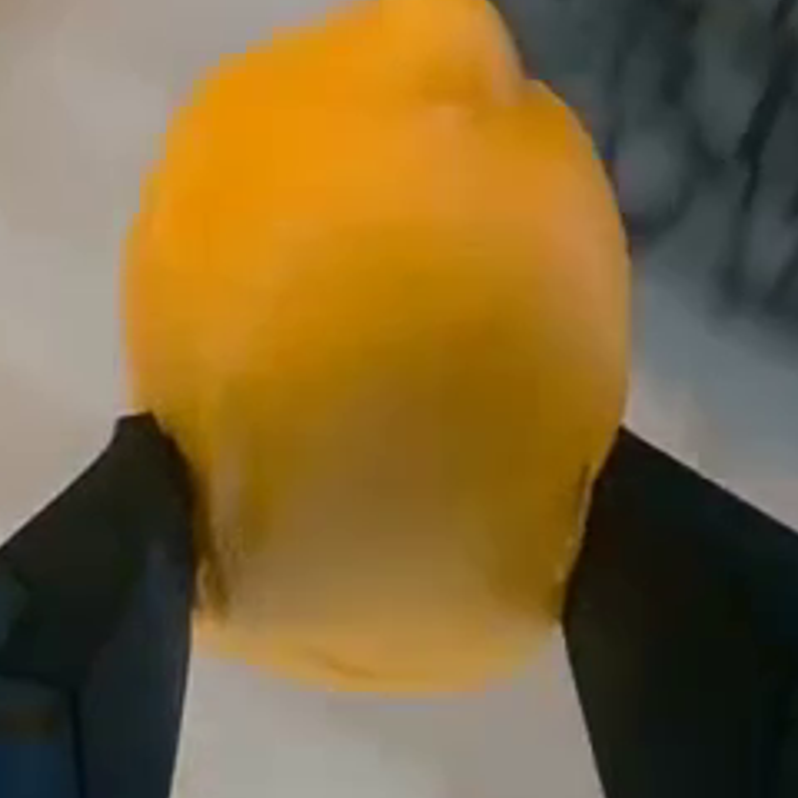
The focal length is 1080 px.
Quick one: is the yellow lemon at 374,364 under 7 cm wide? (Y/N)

Y

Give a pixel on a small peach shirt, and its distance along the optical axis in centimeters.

not visible

